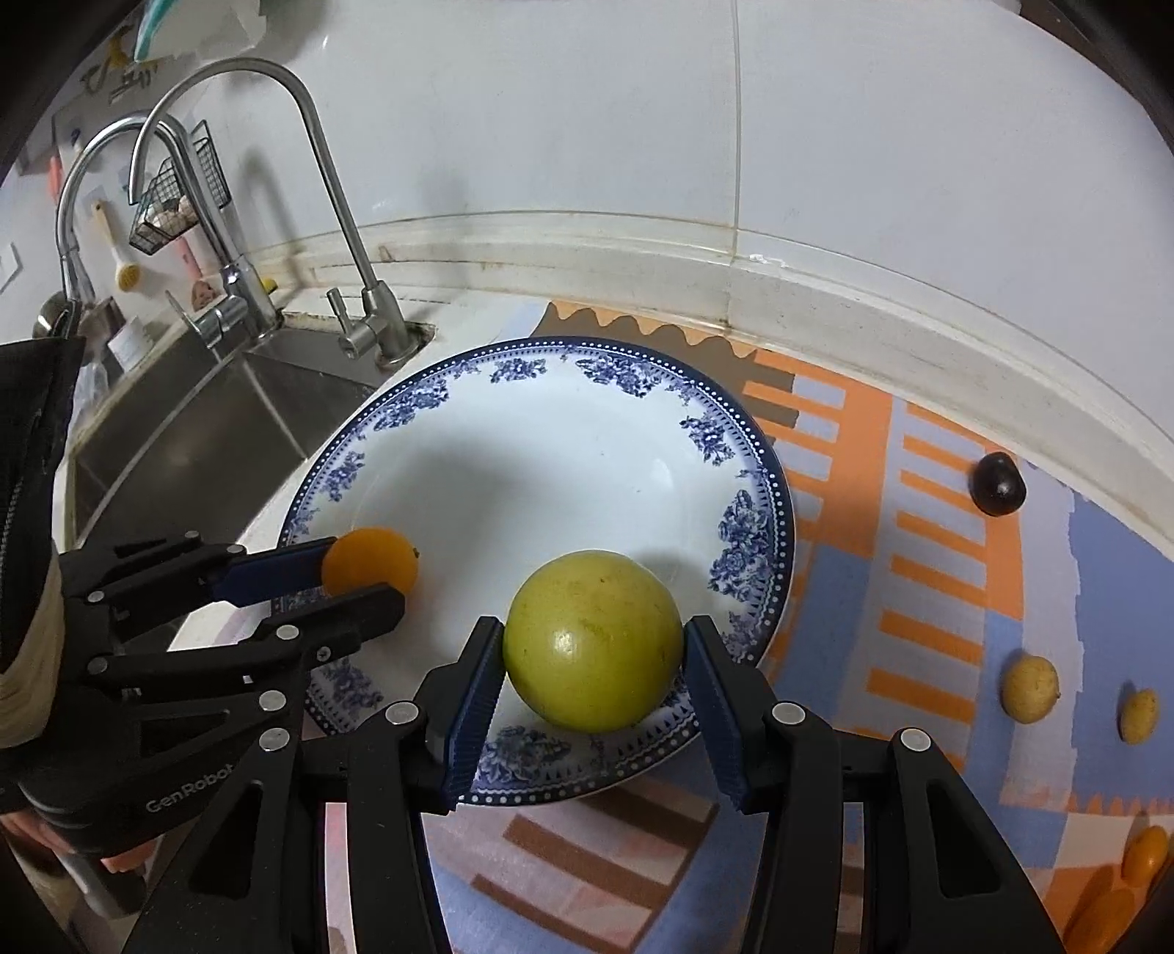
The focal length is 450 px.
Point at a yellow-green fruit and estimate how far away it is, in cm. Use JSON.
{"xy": [593, 647], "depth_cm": 9.8}
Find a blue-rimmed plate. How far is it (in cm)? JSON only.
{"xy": [515, 455], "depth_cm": 19.8}
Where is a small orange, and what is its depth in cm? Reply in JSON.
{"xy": [368, 555], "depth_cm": 15.0}
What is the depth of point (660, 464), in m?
0.184
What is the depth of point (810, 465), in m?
0.182
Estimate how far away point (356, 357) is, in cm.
26.5
